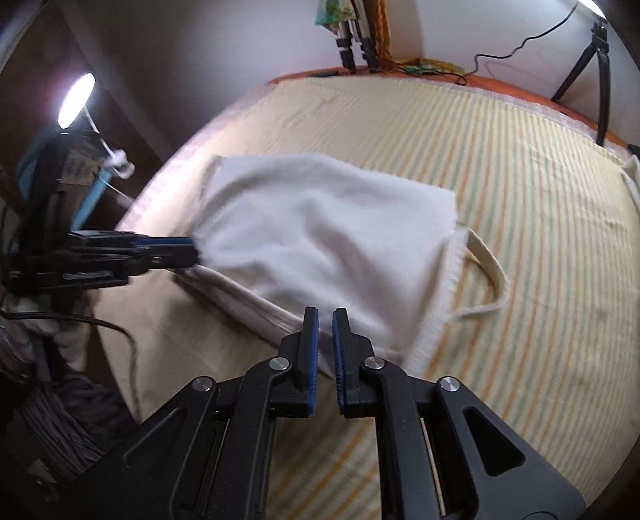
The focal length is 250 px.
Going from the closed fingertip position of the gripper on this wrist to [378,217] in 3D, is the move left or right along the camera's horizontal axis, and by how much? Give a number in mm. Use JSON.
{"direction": "right", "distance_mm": 36}

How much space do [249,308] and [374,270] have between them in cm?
7.9

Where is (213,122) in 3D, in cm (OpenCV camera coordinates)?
(-21.0, -25.5, 40.1)

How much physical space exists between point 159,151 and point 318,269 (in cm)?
174.9

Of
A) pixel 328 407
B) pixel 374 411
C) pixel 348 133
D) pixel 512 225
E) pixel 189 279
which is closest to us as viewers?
pixel 374 411

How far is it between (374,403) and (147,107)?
5.723 ft

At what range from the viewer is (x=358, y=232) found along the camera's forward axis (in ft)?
0.481

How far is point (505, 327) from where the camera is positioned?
0.345 feet

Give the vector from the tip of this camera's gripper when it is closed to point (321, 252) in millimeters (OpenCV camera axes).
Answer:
(-1, -37, 22)

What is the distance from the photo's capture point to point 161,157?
4.417 feet

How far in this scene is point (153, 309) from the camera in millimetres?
175

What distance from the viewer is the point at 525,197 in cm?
14.3

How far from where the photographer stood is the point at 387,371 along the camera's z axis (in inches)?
2.83

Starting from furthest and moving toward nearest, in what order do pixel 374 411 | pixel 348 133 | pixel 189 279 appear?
pixel 348 133 > pixel 189 279 > pixel 374 411

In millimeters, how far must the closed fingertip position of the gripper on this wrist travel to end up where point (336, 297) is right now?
15

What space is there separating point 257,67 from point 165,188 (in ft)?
1.605

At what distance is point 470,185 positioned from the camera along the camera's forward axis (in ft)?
0.528

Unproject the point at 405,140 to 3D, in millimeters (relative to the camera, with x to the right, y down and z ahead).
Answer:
(79, -105, 205)

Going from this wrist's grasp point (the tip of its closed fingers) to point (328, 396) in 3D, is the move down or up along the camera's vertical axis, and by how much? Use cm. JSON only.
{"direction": "down", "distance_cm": 3.9}

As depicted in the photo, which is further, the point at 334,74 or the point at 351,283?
the point at 334,74

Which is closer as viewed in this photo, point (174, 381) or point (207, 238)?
point (174, 381)

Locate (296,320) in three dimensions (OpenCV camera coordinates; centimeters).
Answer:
(-1.3, 3.7, 13.1)

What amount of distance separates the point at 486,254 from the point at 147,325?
26.1 cm

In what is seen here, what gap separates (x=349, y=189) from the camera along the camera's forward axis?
0.174m

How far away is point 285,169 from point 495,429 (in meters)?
0.212

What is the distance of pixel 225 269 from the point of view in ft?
0.536
